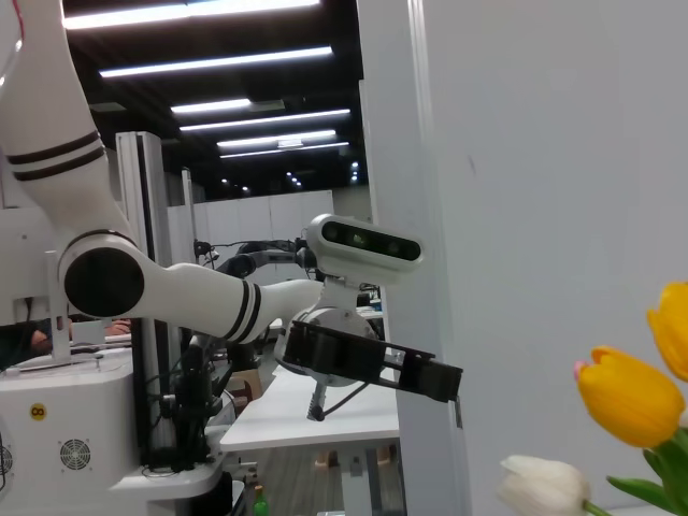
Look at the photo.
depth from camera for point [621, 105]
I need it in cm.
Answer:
81.1 cm
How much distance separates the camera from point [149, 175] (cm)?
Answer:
184.0 cm
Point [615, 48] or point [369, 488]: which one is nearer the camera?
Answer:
point [615, 48]
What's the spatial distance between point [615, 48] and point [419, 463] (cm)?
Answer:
92.7 cm
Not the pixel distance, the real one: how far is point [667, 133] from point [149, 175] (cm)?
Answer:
136.4 cm
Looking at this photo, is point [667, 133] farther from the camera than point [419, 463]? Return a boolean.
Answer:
false
